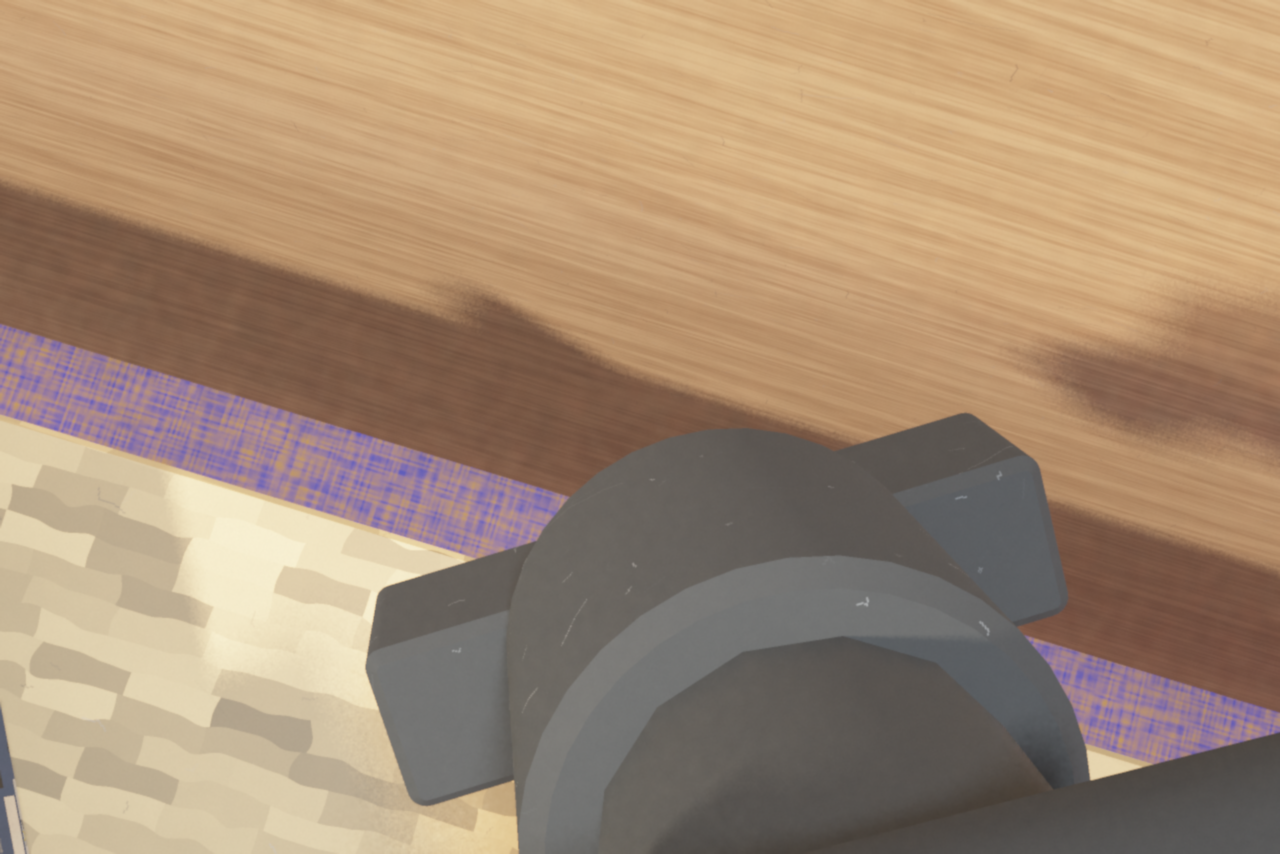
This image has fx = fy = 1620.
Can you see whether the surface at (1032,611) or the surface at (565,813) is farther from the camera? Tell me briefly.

My answer is the surface at (1032,611).

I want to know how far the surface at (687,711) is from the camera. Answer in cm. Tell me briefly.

18.3 cm or so.

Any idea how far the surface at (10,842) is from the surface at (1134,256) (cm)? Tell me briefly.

Straight line: 36.6 cm.

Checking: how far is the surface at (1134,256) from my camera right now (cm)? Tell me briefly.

I'd estimate 44.3 cm.

